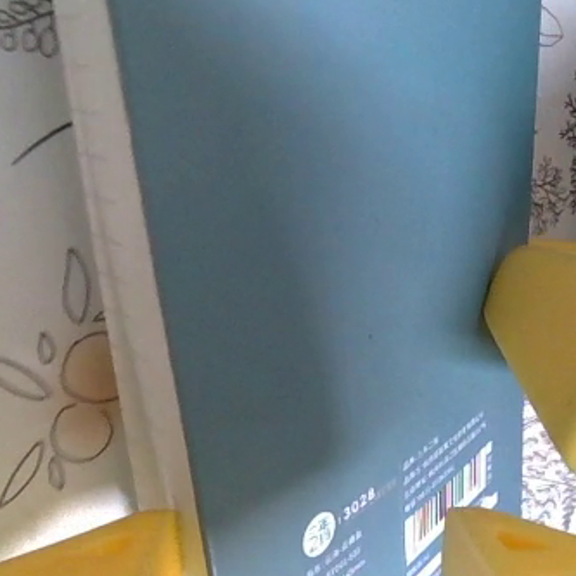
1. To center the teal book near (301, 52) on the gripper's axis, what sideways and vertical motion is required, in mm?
Shift 2 millimetres left and 62 millimetres up.
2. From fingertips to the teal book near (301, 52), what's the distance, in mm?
Estimated at 66 millimetres.
